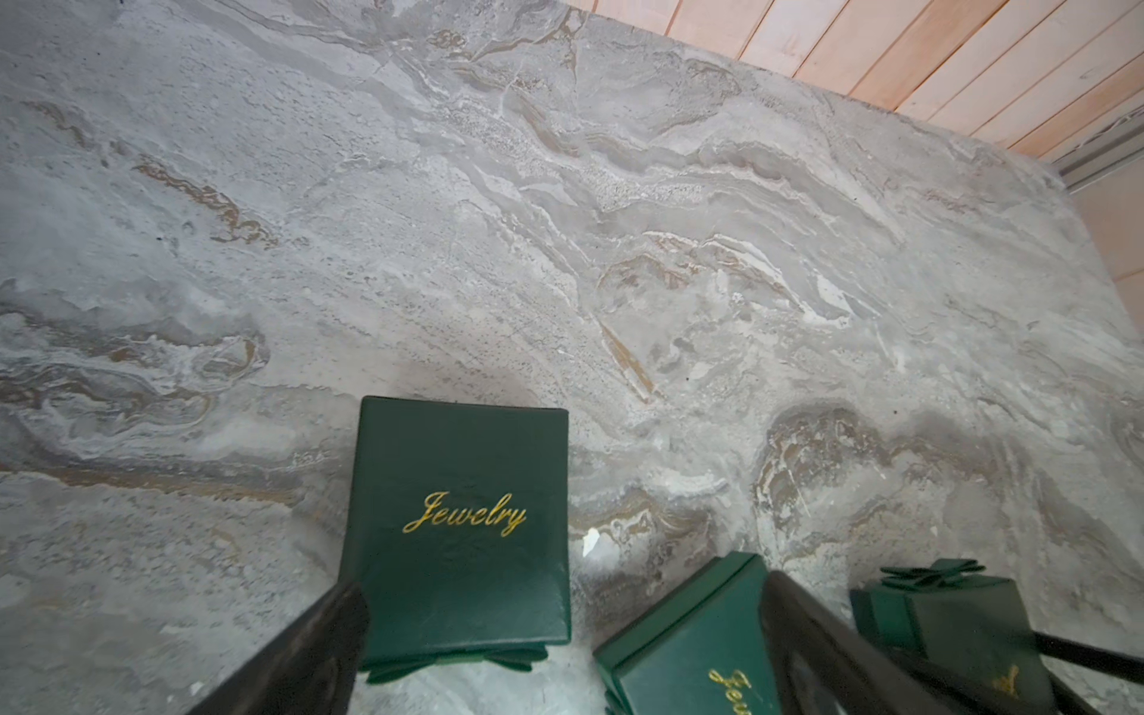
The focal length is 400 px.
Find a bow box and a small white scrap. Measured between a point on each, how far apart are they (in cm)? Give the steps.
Bow box: at (458, 526), depth ≈ 14.9 cm
Small white scrap: at (588, 541), depth ≈ 19.7 cm
Gap across the image ≈ 5.7 cm
Depth gap = 19.7 - 14.9 = 4.8 cm
Total distance = sqrt(gap across the image^2 + depth gap^2) = sqrt(5.7^2 + 4.8^2) = 7.5 cm
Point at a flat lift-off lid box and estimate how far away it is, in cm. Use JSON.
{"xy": [680, 637], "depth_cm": 16.0}
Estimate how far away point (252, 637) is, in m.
0.152
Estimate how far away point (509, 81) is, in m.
0.273
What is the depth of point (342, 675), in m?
0.085
